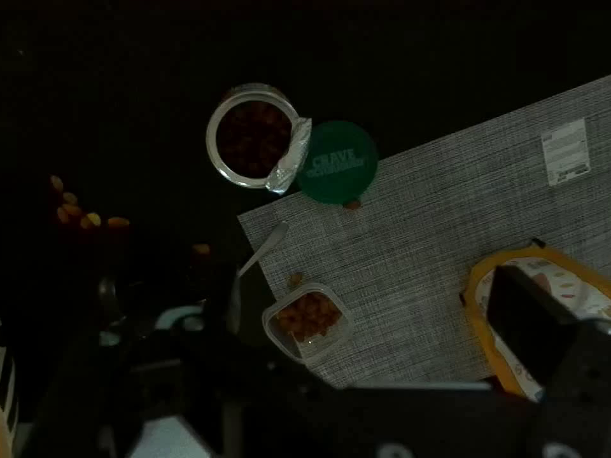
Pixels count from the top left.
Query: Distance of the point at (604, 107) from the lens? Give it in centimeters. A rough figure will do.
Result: about 50 cm
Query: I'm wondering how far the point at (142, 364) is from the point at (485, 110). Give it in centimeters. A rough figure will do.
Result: about 46 cm
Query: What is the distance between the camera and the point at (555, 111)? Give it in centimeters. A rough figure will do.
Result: about 49 cm
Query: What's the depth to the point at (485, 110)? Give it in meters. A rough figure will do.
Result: about 0.48 m
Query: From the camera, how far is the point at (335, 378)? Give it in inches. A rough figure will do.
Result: about 24 in
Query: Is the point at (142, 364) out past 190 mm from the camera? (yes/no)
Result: no
